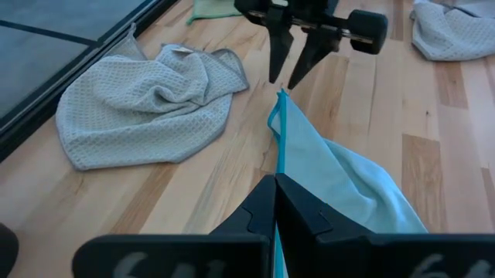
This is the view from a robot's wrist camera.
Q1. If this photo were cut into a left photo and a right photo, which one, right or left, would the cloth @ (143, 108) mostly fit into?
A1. left

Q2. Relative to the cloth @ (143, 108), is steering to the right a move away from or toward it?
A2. away from

